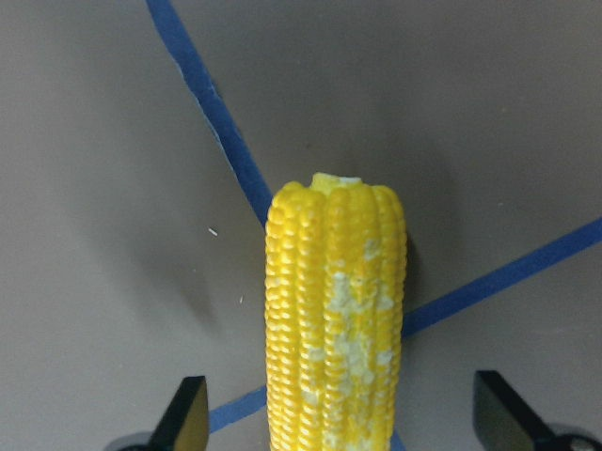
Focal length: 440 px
What's the distance between pixel (230,255) and pixel (481,374)? In inches, please. -> 4.1 in.
How much farther into the scene does pixel (436,276) lie than pixel (341,327)? In inches, please. -> 1.7 in.
Give the 3D distance separating pixel (436,276) and pixel (15,302). In inches, please. -> 7.1 in.
I want to know how far pixel (230,255) is from the camera. In inches, please. -> 7.3 in.
how far is pixel (341,327) from pixel (396,253) in real life
In inches, please. -> 1.2 in.
Depth of pixel (76,237) from the viewer? In inches, please. -> 7.1 in.
What's the range from the camera to pixel (15,302)? In inches, please. -> 7.3 in.
